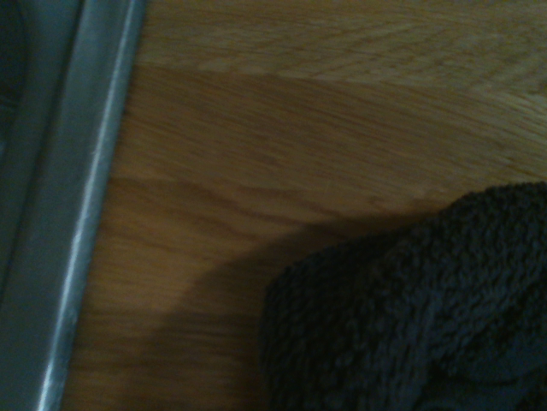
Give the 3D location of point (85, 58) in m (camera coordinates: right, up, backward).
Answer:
(-0.082, 0.061, -0.227)

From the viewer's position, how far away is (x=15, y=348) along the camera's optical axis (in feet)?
0.626

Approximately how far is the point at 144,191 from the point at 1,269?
6.1cm

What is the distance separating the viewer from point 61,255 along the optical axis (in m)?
0.201

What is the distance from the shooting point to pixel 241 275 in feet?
0.690

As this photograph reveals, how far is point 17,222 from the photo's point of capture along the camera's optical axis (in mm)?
206

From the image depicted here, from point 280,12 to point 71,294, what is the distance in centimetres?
15.5

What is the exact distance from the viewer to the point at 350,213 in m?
0.219

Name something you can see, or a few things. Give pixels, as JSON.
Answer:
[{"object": "cloth", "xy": [428, 318]}]

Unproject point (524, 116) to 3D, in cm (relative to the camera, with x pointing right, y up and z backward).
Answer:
(11.1, 3.7, -23.3)

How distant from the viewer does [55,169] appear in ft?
0.695

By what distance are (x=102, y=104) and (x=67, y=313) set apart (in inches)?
3.43

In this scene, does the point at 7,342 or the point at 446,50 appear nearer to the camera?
the point at 7,342

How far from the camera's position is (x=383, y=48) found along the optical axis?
0.241 metres

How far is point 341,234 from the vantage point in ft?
0.708

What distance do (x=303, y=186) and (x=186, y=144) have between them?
2.14 inches
